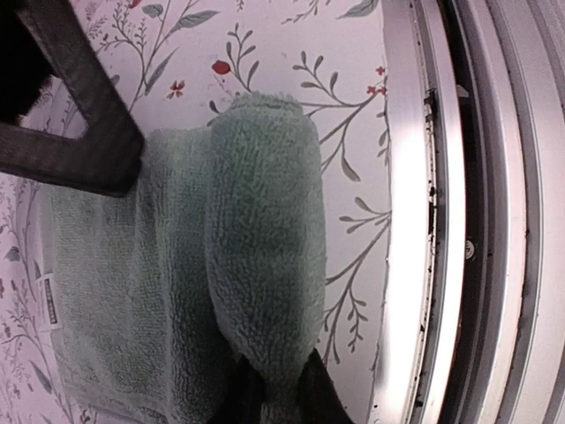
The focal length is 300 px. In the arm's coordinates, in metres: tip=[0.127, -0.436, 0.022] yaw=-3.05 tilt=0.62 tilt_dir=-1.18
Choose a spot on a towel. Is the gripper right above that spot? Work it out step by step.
Towel: pixel (266, 225)
Spot straight below the gripper: (281, 360)
Offset right in the image: about 0.000 m
Offset up in the image: about 0.045 m
Image right, in the arm's axes = (cos(yaw), sin(yaw)) = (cos(-3.05), sin(-3.05)) = (-0.996, -0.091)
Image up, in the arm's axes = (-sin(yaw), cos(yaw)) = (0.091, -0.996)
Move = offset right * image right + offset up * image up = 0.000 * (-0.996, -0.091) + 0.045 * (0.091, -0.996) = (0.004, -0.045) m
Goal = tip + move = (0.127, -0.436) + (0.004, -0.045) = (0.131, -0.481) m
Distance to move = sqrt(0.004^2 + (-0.045)^2) = 0.045 m
Lined up (within 0.02 m)? 0.045 >= 0.02, so no
